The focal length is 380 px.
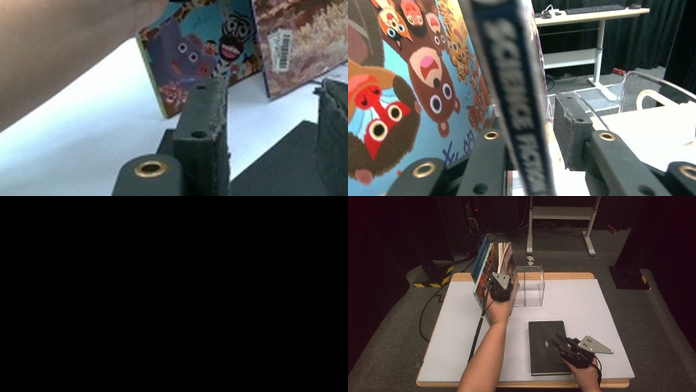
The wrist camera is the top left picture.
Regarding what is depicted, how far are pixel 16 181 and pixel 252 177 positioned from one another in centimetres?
21.8

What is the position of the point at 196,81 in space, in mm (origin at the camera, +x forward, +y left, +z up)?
(386, -24, 17)

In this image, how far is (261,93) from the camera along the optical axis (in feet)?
1.25

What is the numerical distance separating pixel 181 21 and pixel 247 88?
0.10 meters

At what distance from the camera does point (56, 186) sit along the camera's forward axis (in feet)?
1.08

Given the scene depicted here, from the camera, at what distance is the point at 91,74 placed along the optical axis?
1.733 ft

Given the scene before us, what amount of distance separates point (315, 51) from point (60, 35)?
24.6 centimetres

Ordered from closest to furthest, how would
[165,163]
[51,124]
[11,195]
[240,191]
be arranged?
[165,163]
[240,191]
[11,195]
[51,124]

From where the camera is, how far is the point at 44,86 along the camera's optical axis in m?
0.24

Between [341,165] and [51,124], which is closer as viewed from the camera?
[341,165]

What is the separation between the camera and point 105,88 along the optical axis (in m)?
0.48

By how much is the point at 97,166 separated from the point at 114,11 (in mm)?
148

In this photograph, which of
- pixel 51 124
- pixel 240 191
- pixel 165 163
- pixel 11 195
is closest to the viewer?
pixel 165 163

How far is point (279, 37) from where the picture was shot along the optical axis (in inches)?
13.49

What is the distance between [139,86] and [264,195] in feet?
0.92

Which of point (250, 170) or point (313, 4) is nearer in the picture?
point (250, 170)

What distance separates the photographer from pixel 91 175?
1.078 ft

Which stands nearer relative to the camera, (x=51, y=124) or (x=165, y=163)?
(x=165, y=163)

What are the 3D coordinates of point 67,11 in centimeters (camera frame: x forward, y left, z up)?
(22.8, 5.9, 4.9)

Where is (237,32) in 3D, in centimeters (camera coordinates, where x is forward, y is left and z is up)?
(39.6, -6.7, 6.9)

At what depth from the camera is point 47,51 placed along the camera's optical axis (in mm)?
230

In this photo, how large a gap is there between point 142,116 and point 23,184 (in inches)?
4.72

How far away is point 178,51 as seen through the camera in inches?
14.55
